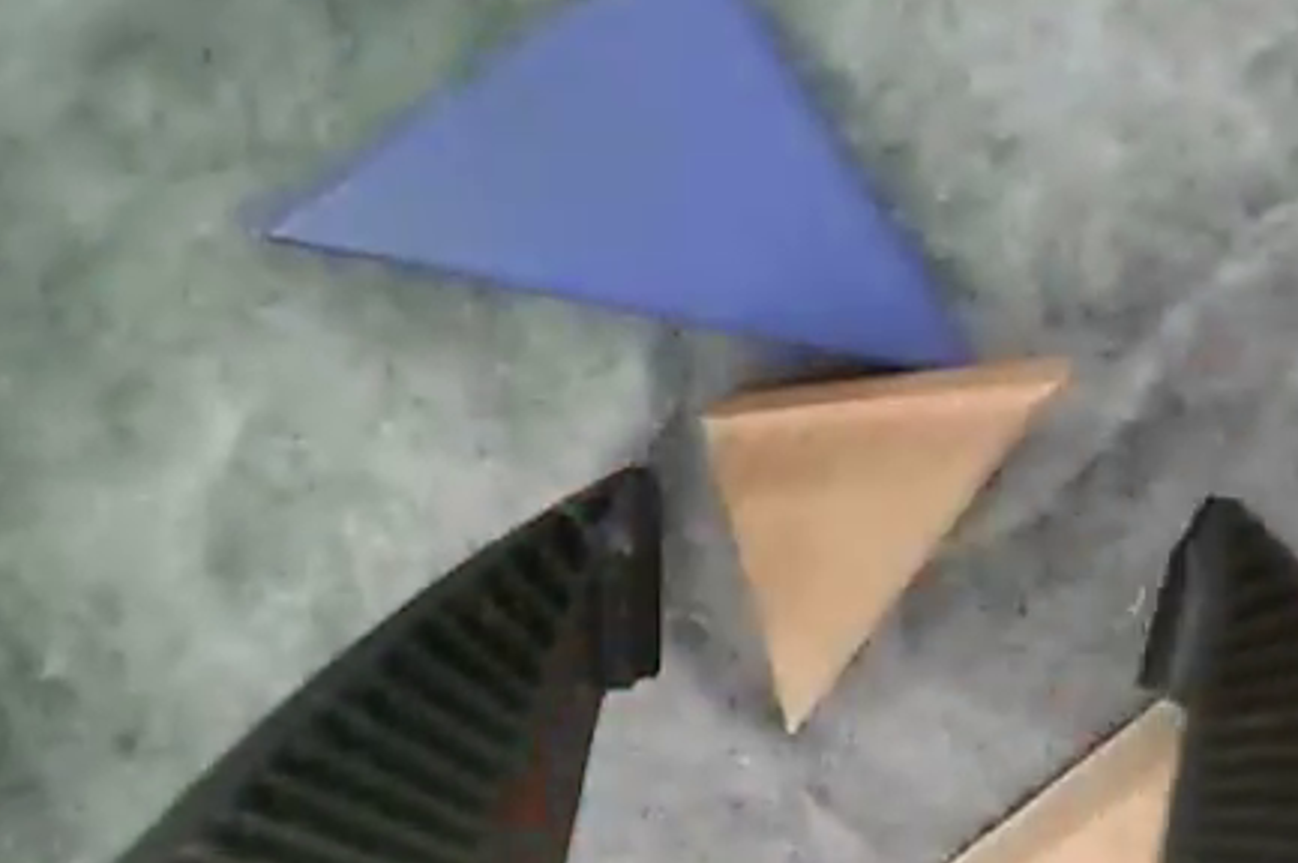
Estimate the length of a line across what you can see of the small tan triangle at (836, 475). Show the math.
Actual size ≈ 2.3 cm
Opposite edges: (736, 397), (934, 551)
Apparent size = √((934 - 736)² + (551 - 397)²) = 251 px
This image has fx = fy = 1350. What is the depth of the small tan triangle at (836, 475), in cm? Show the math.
Depth = focal length · actual size / apparent size = 1350 · 2.3 / 251 = 12.4 cm
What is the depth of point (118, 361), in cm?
13.0
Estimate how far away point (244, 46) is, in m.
0.123
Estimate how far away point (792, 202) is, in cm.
11.8
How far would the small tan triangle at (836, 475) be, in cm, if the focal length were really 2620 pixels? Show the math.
Depth = focal length · actual size / apparent size = 2620 · 2.3 / 251 = 24.0 cm
